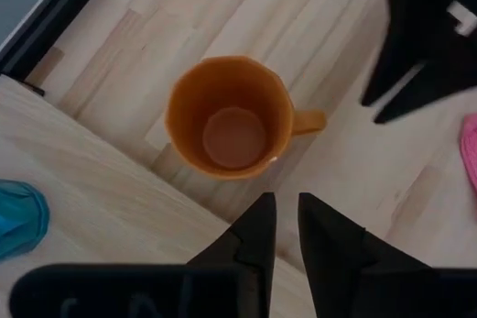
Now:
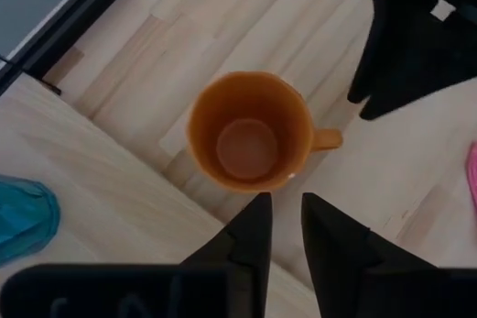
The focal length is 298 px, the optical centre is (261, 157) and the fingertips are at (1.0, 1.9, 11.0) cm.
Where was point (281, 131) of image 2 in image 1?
[267, 119]
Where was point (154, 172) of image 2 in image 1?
[142, 167]
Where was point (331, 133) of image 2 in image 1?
[313, 115]
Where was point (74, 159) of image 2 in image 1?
[59, 158]
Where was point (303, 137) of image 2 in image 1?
[285, 120]
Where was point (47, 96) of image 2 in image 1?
[28, 97]
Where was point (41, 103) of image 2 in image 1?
[22, 103]
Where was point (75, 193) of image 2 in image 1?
[62, 191]
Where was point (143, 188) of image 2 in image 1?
[129, 183]
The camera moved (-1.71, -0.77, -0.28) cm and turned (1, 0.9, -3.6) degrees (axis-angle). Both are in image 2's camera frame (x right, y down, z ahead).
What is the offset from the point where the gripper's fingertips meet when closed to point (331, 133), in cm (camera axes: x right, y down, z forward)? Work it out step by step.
Same point in image 1: (313, 115)
Lens distortion: small
Corrected for the turn = (313, 115) rotated by (-1, -0.9, 3.6) degrees = (310, 124)
Shift in x = 310 - 331 = -21 px
Pixels from centre = 310 - 261 = 49 px
Depth = (focal length × move right - pixels from centre × move ahead) / shift = (298 × (-1.71) - 49 × (-0.28)) / (-21) = (-509.58 - (-13.72)) / (-21) = -495.86 / (-21) = 23.6 cm
Right of the camera = (x - centre x) × depth / focal length = (331 - 261) × 23.6 / 298 = 5.5 cm
Down from the camera = (y - centre y) × depth / focal length = (133 - 157) × 23.6 / 298 = -1.9 cm
Offset = (right, down, depth) - fingertips = (5.5, -1.9, 23.6) - (1.0, 1.9, 11.0) = (4.5, -3.8, 12.6) cm
Between the fingers? no
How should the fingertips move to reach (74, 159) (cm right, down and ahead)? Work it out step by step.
Same point in image 1: (59, 158)
Lens distortion: small
Corrected for the turn = (59, 158) rotated by (-1, -0.9, 3.6) degrees = (52, 150)
Shift in x = 52 - 74 = -22 px
Pixels from centre = 52 - 261 = -209 px
Depth = (focal length × move right - pixels from centre × move ahead) / shift = (298 × (-1.71) - (-209) × (-0.28)) / (-22) = (-509.58 - 58.52) / (-22) = -568.1 / (-22) = 25.8 cm
Right of the camera ≈ -16.4 cm
Down from the camera ≈ 0.2 cm
Offset = (right, down, depth) - fingertips = (-16.4, 0.2, 25.8) - (1.0, 1.9, 11.0) = (-17.4, -1.7, 14.8) cm
Between the fingers? no
